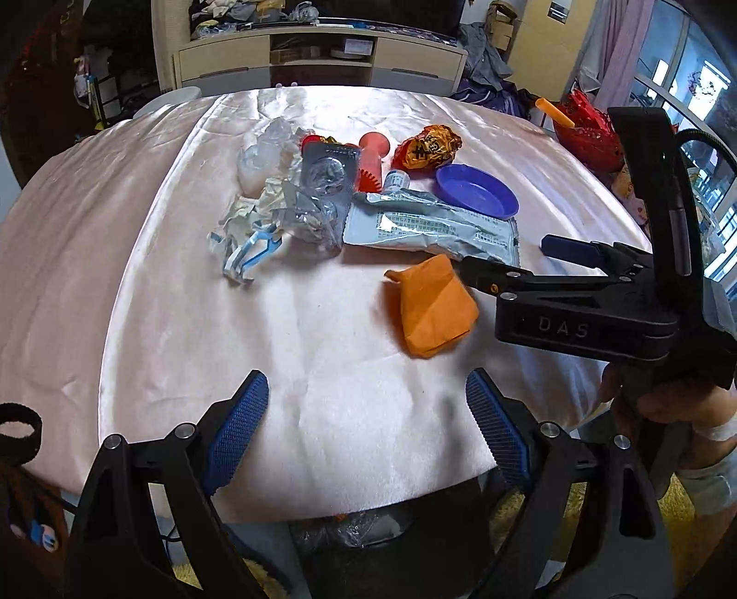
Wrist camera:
Question: Which one is farther, camera-wise: the point at (459, 170) or the point at (518, 148)?
Answer: point at (518, 148)

Question: What is the depth value of the point at (212, 344) (centimetres)? Digits only.
Answer: 12

Question: depth from camera for the point at (272, 422)
Report lengths in centimetres. Digits only.
Answer: 11

Question: How far into the scene is the point at (179, 402), counting from the camera (centimetres)? Digits only.
Answer: 11

Question: How far away from the viewer does the point at (366, 404) sit (centimetres)? Digits only.
Answer: 12

Question: camera to the point at (538, 172) distance pls
Report lengths in centimetres. Digits only.
Answer: 30

